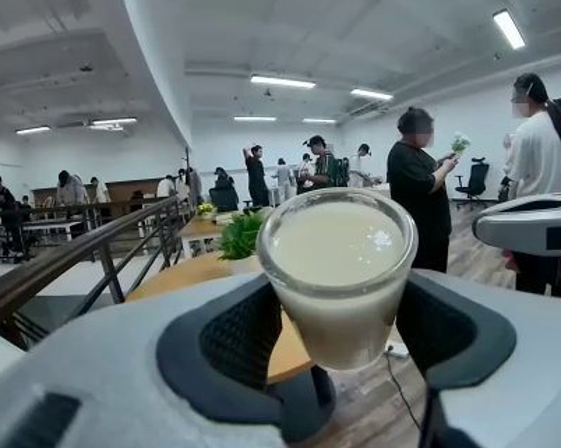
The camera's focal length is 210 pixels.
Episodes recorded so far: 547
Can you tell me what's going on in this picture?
A gripper holds a clear cup of creamy white liquid in a large white room where several people are standing around.
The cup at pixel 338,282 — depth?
0.07 metres
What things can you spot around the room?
A cup, plants, tables, a railing, an office chair, people and ceiling lights.
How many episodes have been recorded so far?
547 episodes
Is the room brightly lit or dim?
It is fairly brightly lit, with long white lights on the ceiling.
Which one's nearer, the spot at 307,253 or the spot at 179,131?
the spot at 307,253
